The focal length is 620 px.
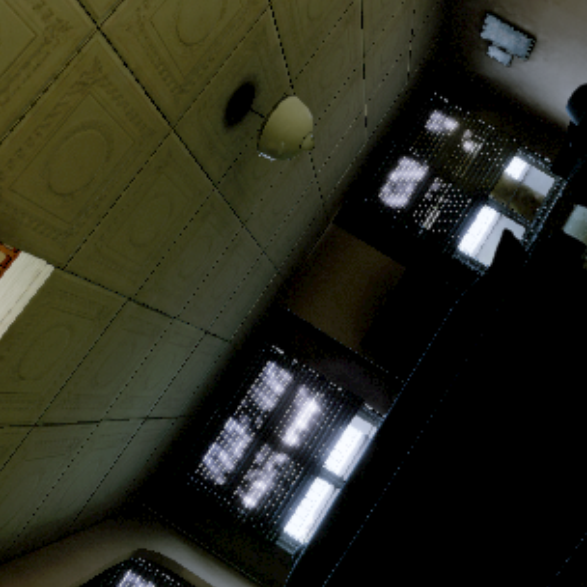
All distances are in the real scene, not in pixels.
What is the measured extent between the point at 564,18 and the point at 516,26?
749mm

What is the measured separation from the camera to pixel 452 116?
8.58 metres

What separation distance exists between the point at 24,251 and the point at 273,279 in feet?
14.7

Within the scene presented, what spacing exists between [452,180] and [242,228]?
4.01m

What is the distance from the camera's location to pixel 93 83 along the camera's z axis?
3.01 meters

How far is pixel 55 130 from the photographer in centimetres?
299

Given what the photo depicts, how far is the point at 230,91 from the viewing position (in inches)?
162

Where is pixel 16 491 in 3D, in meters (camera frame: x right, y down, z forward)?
(-1.88, 1.38, 4.95)

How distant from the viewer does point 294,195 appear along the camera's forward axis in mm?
6521

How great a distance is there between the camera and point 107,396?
536cm

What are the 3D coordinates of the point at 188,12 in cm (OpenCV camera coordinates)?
(-51, -145, 325)

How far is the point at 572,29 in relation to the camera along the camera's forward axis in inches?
256

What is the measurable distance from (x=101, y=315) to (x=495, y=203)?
5865 mm

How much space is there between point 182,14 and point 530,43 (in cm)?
552

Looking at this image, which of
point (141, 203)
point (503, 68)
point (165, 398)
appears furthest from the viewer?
point (503, 68)

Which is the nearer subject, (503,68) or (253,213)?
(253,213)

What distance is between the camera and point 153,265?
466 centimetres

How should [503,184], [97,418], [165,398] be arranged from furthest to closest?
1. [503,184]
2. [165,398]
3. [97,418]

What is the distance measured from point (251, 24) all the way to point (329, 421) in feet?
17.9

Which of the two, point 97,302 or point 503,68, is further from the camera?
point 503,68

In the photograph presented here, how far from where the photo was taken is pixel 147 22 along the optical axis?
10.0 feet

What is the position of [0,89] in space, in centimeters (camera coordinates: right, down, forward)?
(-109, -80, 261)

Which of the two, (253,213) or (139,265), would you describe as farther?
(253,213)
